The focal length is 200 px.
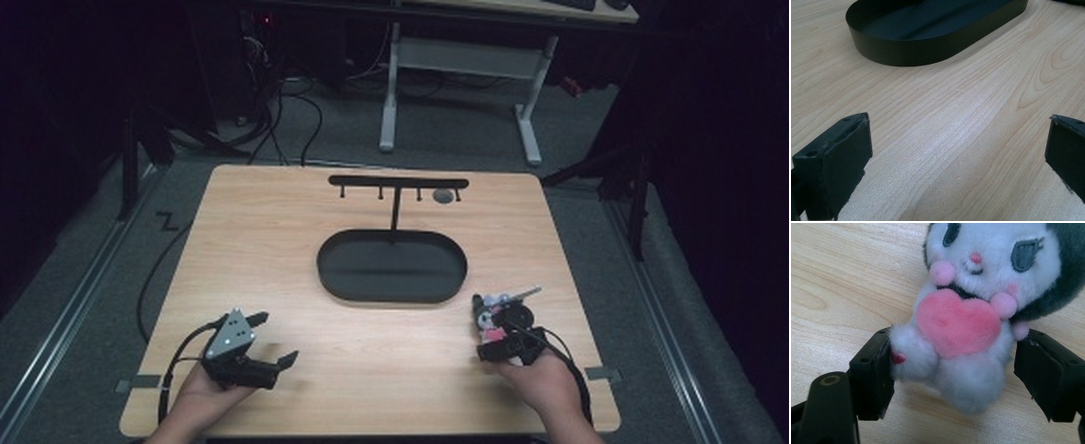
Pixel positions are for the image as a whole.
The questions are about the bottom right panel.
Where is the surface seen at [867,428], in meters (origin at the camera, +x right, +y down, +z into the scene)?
(-0.042, 0.057, 0.120)

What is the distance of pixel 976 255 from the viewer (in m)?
0.07

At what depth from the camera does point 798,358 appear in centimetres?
12.1

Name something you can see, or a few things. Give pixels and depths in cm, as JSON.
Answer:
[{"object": "small plush toy", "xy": [976, 254], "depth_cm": 7.3}]

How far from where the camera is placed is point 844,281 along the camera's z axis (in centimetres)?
12.1

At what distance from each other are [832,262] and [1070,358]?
0.431ft

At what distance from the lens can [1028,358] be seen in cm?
8.3

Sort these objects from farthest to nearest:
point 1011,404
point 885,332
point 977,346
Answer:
point 1011,404 > point 885,332 > point 977,346

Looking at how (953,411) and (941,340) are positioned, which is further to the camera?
(953,411)

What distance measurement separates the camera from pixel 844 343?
0.12 metres

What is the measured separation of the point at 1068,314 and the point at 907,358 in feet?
0.33

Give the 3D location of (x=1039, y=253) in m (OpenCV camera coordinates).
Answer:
(0.036, -0.028, 0.069)

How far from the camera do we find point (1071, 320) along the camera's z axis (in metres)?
0.12

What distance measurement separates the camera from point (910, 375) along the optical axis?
0.08 m

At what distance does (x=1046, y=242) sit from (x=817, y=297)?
0.12m

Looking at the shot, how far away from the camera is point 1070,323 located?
11.8cm

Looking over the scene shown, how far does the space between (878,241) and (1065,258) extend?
0.326 feet
